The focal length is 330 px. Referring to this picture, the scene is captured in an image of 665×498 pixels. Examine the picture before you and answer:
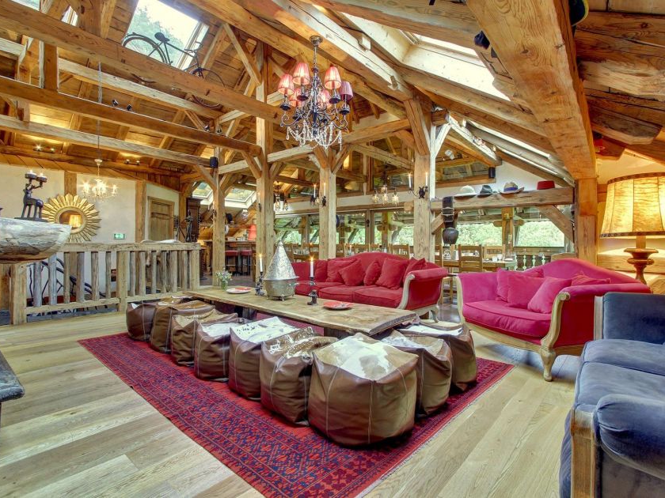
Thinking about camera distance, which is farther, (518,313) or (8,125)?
(8,125)

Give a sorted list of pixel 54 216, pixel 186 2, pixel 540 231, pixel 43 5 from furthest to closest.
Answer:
pixel 540 231
pixel 54 216
pixel 186 2
pixel 43 5

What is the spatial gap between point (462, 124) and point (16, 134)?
9009 mm

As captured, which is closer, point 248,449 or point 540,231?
point 248,449

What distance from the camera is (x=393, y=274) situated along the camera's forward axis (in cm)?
431

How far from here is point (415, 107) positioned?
475cm

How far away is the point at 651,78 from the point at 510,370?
2.10 meters

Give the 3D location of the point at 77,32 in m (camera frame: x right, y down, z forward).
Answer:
(-2.54, -2.15, 3.21)

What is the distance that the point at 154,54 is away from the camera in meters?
6.35

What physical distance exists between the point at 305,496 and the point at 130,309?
9.39 ft

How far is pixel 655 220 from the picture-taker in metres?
2.18

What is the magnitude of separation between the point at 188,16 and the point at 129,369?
6137mm

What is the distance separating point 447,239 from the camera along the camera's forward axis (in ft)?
16.6

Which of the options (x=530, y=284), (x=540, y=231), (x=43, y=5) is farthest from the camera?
(x=540, y=231)

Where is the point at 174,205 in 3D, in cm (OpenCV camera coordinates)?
(-469, -130, 968)

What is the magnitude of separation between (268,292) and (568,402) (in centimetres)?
244

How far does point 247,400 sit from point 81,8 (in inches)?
165

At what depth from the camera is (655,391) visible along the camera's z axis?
136cm

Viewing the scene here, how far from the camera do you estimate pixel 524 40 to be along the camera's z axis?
4.49 ft

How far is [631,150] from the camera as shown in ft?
11.0

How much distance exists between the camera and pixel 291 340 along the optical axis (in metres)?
2.12

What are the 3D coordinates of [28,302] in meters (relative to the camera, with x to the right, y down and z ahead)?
(-5.40, 0.95, 5.70)

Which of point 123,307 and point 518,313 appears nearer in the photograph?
point 518,313
